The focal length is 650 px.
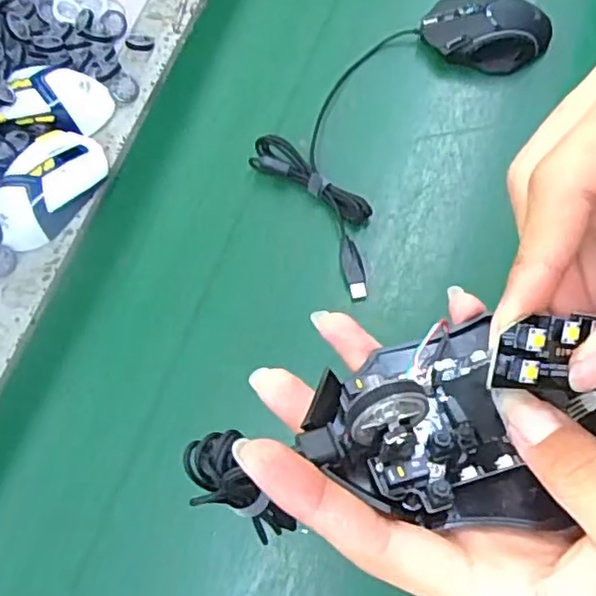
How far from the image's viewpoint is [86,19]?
24.81 inches

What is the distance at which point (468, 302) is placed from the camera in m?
0.240

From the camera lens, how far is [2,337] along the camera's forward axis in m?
0.546

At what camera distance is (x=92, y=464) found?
20.21 inches

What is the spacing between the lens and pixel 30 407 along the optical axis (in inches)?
20.66

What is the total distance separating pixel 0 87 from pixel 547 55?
498mm

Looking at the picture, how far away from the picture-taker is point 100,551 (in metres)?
0.492

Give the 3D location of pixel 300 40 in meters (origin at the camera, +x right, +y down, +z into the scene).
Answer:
(0.003, -0.252, 0.643)

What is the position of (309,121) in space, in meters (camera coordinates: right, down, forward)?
(0.011, -0.163, 0.602)

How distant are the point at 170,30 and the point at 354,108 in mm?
198

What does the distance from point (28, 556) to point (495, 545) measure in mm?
421

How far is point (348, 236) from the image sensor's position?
554 mm

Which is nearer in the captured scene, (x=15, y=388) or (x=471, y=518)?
(x=471, y=518)

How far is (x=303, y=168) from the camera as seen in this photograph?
0.571m

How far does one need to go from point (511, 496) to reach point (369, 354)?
0.066m

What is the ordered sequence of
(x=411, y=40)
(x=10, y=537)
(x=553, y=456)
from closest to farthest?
(x=553, y=456) → (x=10, y=537) → (x=411, y=40)

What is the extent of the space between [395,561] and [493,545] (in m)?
0.031

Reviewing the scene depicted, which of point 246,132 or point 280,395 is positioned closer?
point 280,395

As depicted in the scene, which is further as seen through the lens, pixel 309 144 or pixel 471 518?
pixel 309 144

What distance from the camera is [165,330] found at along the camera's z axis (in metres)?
0.561

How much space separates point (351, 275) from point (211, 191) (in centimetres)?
15.2

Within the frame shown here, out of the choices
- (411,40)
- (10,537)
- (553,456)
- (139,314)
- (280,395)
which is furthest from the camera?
(411,40)

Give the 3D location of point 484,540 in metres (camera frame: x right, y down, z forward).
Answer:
(0.054, 0.070, 0.184)
